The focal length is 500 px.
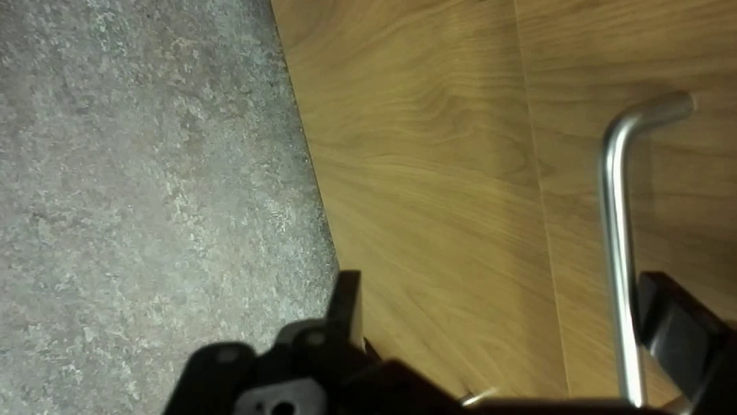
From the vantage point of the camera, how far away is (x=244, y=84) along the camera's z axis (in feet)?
2.61

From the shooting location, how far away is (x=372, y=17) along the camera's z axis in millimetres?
373

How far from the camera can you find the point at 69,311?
77.5 cm

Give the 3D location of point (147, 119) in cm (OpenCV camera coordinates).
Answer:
(-32.4, -13.0, 76.5)

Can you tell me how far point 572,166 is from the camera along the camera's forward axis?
20.5 centimetres

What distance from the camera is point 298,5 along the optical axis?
22.02 inches

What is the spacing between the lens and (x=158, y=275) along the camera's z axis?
0.81 metres

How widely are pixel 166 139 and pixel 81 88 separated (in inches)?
4.93

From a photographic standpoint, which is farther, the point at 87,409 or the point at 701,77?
the point at 87,409

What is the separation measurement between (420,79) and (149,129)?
1.861ft

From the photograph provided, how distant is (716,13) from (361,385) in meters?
0.13

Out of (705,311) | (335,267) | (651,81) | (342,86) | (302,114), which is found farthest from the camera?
(335,267)

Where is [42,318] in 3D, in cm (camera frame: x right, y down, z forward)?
(-48.0, 16.4, 76.6)

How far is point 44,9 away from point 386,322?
0.61 m

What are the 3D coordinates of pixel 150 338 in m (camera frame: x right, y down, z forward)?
(-0.347, 0.210, 0.818)

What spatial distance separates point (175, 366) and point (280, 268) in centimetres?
23.1

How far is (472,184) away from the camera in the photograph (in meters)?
0.30

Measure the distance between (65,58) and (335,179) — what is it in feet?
1.38

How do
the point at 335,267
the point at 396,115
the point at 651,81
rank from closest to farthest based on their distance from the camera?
the point at 651,81 → the point at 396,115 → the point at 335,267

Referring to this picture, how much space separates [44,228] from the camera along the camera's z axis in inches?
29.47

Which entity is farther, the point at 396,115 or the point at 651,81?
the point at 396,115

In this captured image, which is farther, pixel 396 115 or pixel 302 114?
pixel 302 114

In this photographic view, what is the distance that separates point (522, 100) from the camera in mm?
228
